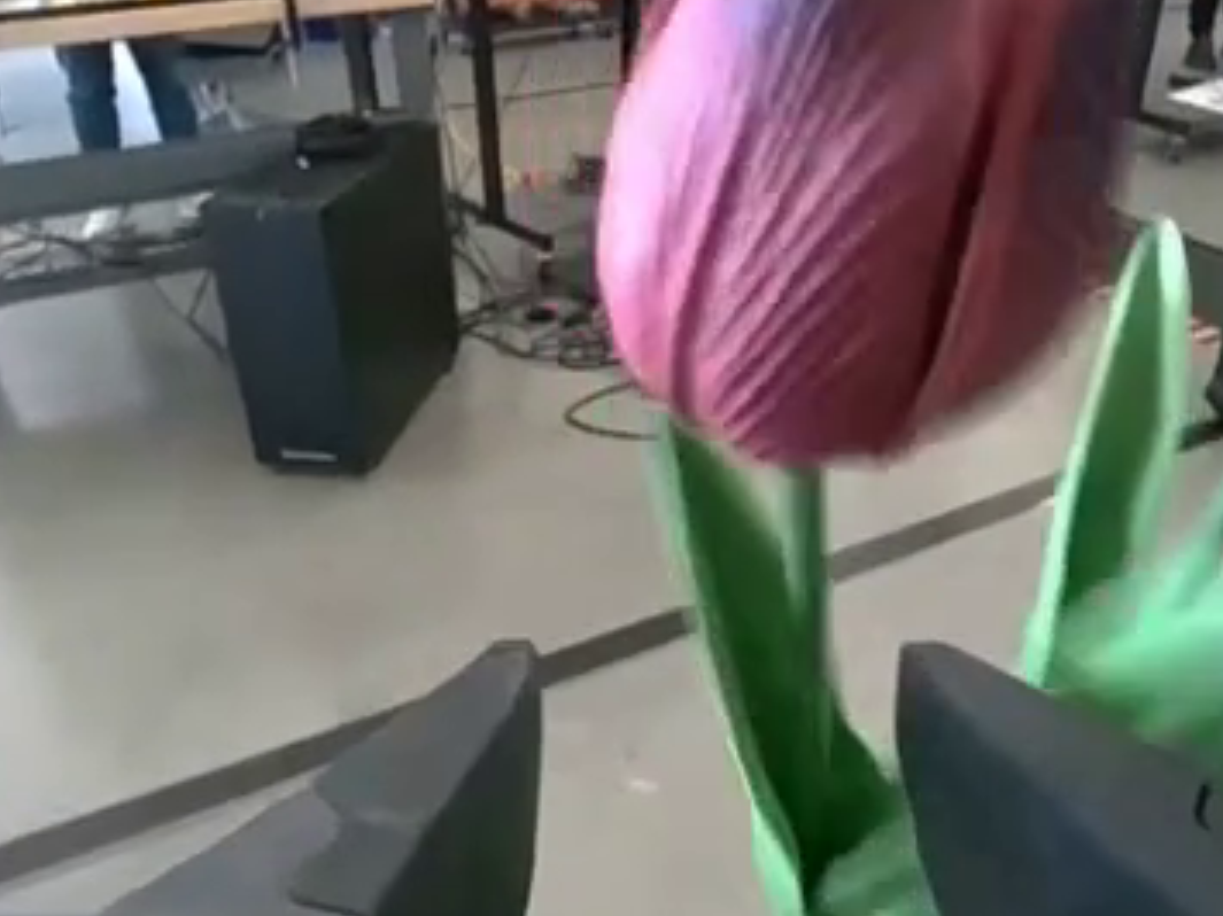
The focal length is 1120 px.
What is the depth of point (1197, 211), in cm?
328.3
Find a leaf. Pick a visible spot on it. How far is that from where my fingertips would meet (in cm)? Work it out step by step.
Where the fingertips would meet: at (726, 687), depth ≈ 11.0 cm
Leaf: at (1114, 480), depth ≈ 15.5 cm
Ahead = object depth − fingertip depth = 15.5 − 11.0 = 4.5 cm
Right of the fingertips ≈ 5.8 cm
Down from the fingertips ≈ -2.1 cm
Total distance = √(ahead² + right² + down²) = √(4.5² + 5.8² + (-2.1)²) = 7.6 cm
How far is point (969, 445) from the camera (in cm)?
229.7
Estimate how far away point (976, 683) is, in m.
0.09
